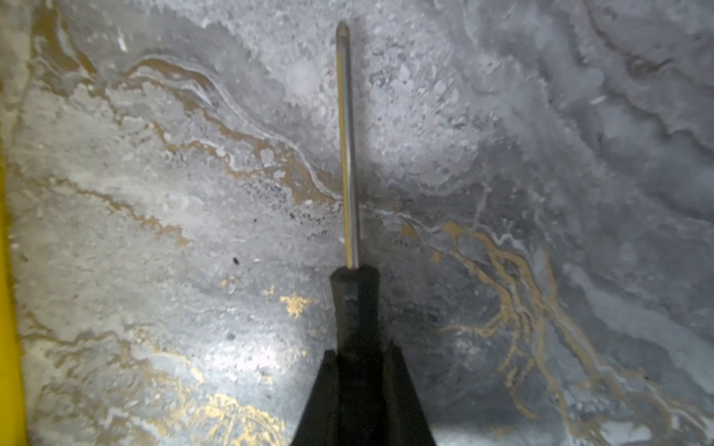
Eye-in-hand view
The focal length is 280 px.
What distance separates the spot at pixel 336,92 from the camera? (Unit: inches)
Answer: 3.7 inches
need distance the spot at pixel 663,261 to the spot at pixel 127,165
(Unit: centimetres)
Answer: 18.5 centimetres
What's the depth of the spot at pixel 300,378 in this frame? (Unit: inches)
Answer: 4.1 inches
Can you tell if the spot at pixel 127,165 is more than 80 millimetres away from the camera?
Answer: Yes
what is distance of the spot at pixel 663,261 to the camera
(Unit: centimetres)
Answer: 9.1 centimetres
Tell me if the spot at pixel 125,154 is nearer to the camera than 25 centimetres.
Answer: Yes
